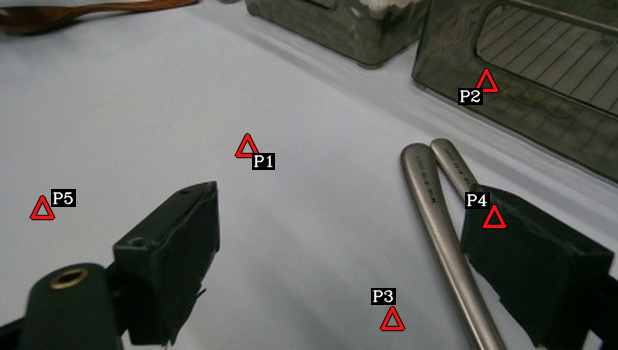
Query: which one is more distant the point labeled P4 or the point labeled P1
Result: point labeled P1
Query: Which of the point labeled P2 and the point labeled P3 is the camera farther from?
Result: point labeled P2
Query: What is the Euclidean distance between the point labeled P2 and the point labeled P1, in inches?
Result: 5.3
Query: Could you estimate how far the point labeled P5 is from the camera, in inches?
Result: 6.5
